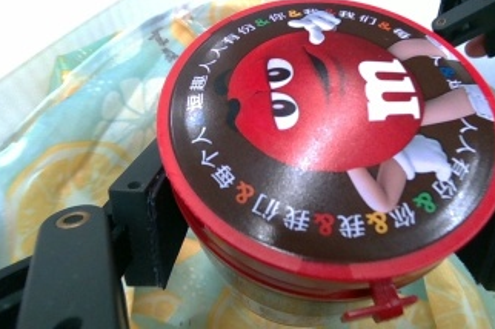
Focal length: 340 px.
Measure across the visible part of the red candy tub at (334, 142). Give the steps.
Actual size ≈ 6.3 cm
Edges: (207, 31), (437, 262)
Apparent size = sqrt((437 - 207)^2 + (262 - 31)^2) = 326 px
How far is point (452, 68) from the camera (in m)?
0.068
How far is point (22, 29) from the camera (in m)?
0.217
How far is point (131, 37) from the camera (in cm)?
15.5
